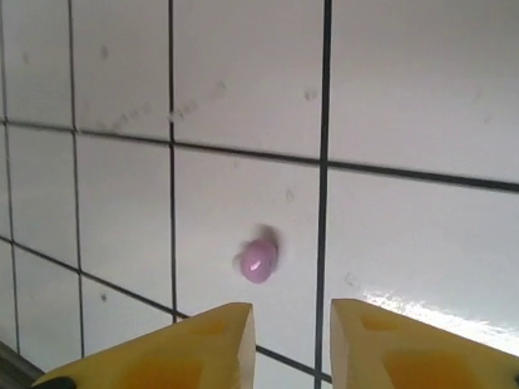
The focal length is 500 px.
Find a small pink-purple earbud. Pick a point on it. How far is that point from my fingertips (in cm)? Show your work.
Where the fingertips would meet: pixel (292, 326), depth ≈ 9.3 cm
Small pink-purple earbud: pixel (258, 257), depth ≈ 23.7 cm
Ahead = object depth − fingertip depth = 23.7 − 9.3 = 14.4 cm
Right of the fingertips ≈ -1.3 cm
Down from the fingertips ≈ 2.0 cm
Total distance = √(ahead² + right² + down²) = √(14.4² + (-1.3)² + 2.0²) = 14.6 cm
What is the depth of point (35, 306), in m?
0.394
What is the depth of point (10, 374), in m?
0.433
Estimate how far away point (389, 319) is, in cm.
7.9
